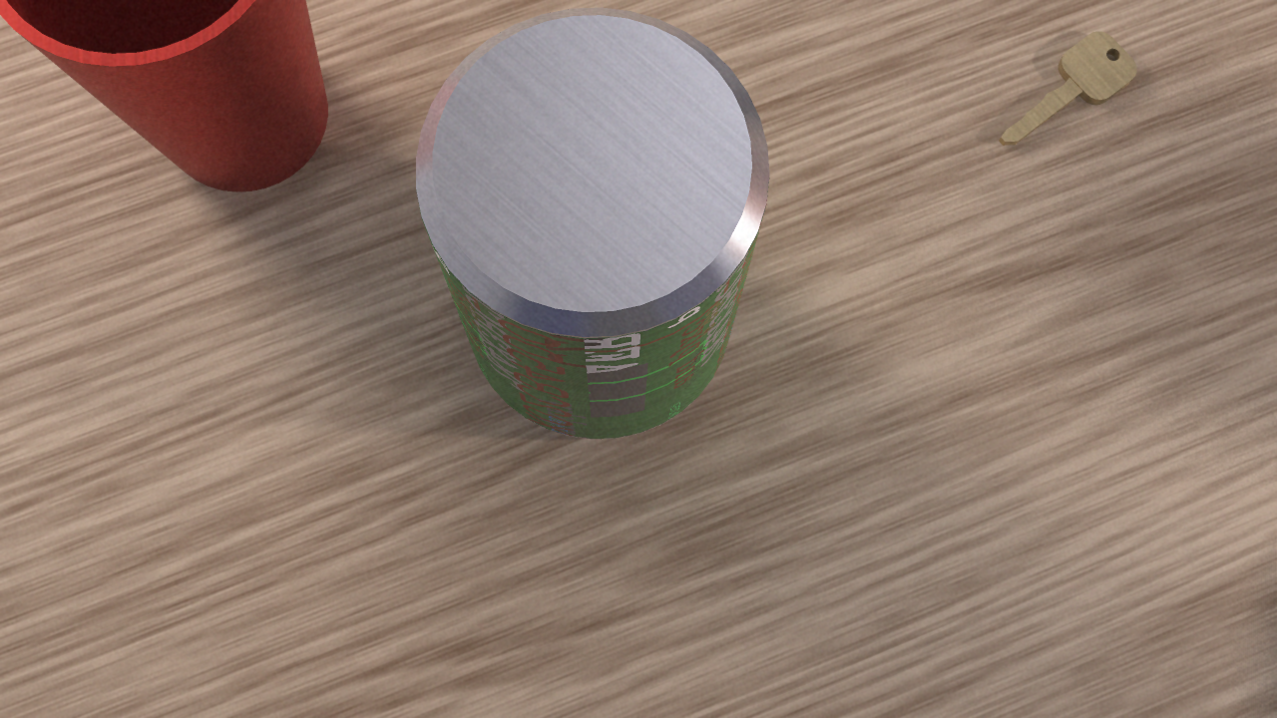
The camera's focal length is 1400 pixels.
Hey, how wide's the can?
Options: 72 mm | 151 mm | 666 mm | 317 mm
72 mm

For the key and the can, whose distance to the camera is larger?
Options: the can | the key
the key

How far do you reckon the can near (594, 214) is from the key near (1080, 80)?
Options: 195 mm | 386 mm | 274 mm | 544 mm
195 mm

